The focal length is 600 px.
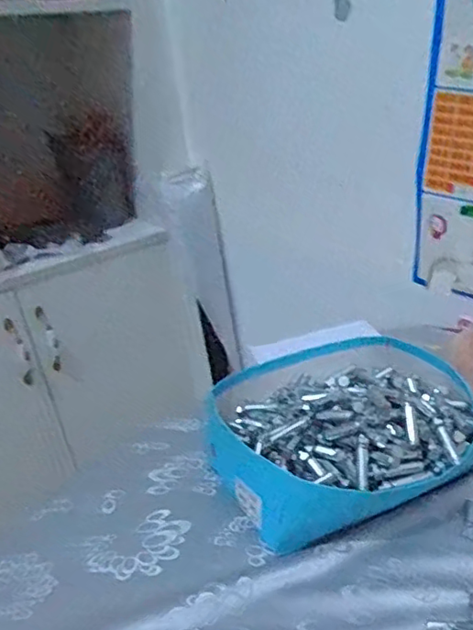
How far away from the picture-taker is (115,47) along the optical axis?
1.307 metres

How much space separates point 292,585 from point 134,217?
1.115m

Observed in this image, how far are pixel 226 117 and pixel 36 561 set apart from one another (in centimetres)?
100.9

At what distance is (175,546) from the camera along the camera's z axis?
60.8cm

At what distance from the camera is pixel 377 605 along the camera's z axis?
1.626ft

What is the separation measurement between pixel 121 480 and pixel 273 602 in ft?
0.872

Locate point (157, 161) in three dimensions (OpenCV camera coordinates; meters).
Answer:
(-0.159, -0.315, 1.467)

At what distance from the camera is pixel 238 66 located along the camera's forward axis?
51.69 inches

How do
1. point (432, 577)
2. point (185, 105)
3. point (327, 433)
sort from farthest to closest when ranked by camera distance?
1. point (185, 105)
2. point (327, 433)
3. point (432, 577)

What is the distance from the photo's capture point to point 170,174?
1.367 m

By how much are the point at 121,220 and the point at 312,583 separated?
1104mm

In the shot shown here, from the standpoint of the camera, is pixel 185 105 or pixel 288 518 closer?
pixel 288 518

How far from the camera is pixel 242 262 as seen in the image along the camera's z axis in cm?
146.0

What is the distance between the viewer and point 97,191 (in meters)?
1.406

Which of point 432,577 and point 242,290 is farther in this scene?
point 242,290

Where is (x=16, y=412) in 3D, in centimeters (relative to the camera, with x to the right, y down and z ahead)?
(-46.0, 22.1, 137.1)

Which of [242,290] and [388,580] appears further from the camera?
[242,290]

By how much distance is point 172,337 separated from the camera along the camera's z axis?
1475 millimetres

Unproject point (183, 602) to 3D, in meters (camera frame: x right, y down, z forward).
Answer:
(-0.050, 0.266, 0.534)

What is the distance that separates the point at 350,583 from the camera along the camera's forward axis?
0.521 metres

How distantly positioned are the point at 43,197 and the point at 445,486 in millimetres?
1019

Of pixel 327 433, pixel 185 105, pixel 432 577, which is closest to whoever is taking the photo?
pixel 432 577

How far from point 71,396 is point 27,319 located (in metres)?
0.226
